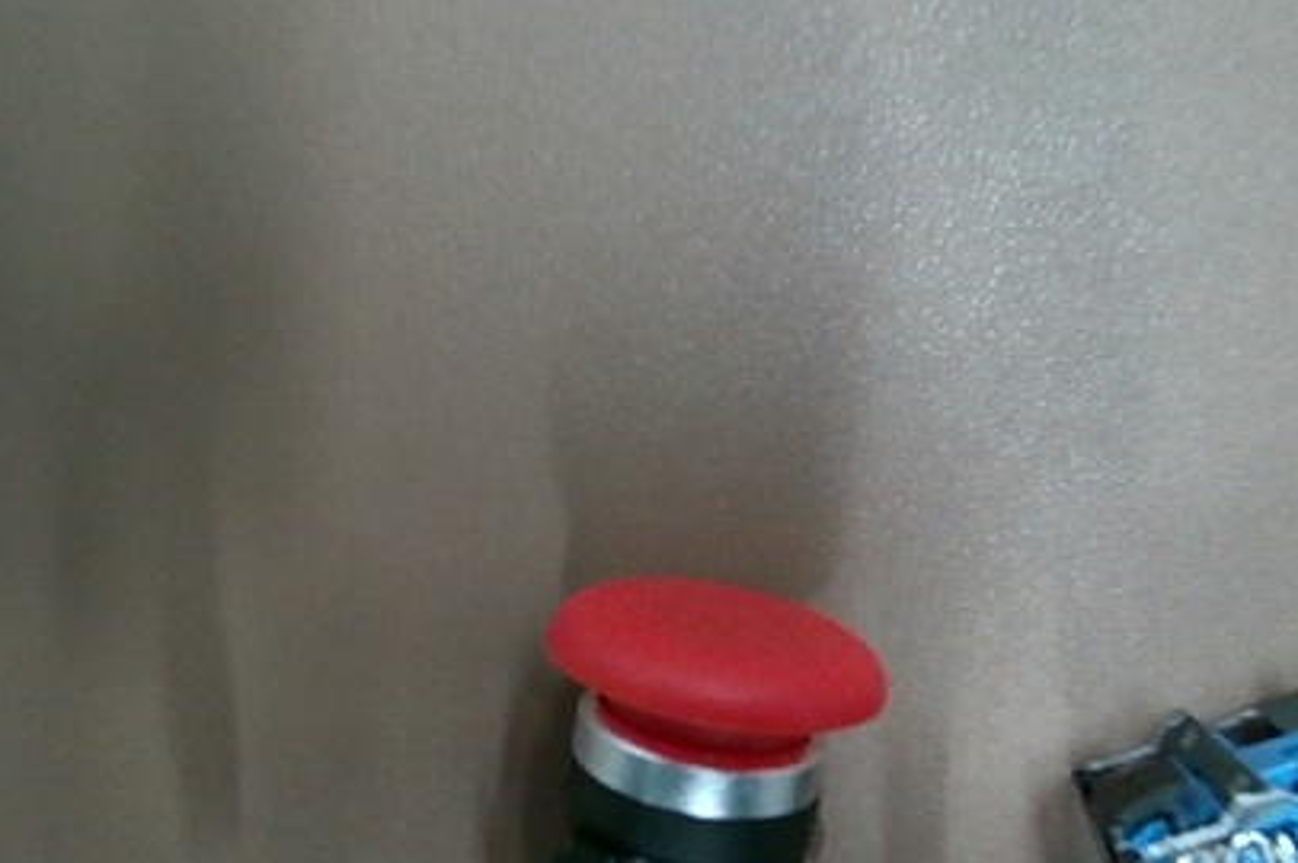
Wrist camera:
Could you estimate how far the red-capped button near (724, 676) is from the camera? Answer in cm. 12.8
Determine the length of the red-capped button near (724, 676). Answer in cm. 3.6
